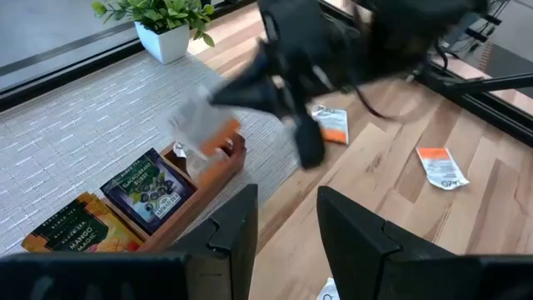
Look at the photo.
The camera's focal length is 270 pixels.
Is the gripper to the left of the wooden tray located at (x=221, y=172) in the image? -> no
How much does the wrist need to advance for the fingertips to be even with the wooden tray? -> approx. 21.5 cm
